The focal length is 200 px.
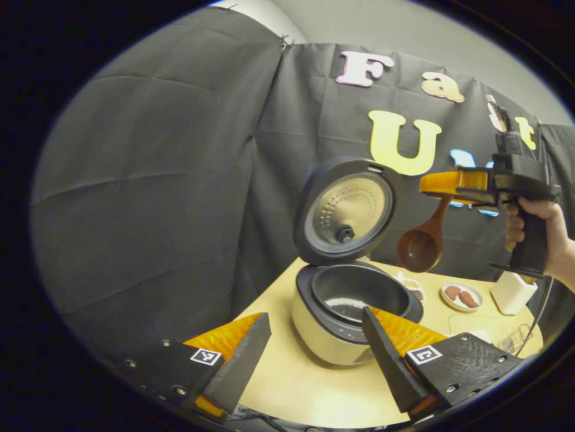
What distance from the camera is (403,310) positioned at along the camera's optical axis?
280mm

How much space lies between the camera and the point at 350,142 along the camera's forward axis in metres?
0.778

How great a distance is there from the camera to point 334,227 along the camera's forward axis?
415 millimetres

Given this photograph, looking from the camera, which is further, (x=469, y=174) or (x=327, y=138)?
(x=327, y=138)

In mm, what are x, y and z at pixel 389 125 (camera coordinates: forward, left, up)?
(696, -449, 482)

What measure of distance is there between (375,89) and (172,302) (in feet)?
4.800

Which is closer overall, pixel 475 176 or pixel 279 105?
pixel 475 176

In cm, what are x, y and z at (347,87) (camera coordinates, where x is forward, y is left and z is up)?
(72.1, -26.6, 73.7)

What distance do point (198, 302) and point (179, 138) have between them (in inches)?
31.57

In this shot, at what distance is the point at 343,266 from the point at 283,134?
0.724 m

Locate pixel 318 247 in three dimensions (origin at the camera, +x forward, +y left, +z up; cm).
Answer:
(41.6, -6.8, -8.0)

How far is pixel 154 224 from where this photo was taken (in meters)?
0.568

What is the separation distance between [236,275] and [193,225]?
478mm

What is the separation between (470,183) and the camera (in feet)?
0.453

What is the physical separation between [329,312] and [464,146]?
3.365 ft

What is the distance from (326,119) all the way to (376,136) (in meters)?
0.251

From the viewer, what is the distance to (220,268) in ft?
2.874

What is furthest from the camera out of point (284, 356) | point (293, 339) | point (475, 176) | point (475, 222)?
point (475, 222)

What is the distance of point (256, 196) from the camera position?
3.167 feet

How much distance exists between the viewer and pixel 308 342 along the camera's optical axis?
29.6cm

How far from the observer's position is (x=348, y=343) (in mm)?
223

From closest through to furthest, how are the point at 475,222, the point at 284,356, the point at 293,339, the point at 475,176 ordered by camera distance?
the point at 475,176, the point at 284,356, the point at 293,339, the point at 475,222

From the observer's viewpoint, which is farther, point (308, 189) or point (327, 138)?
point (327, 138)
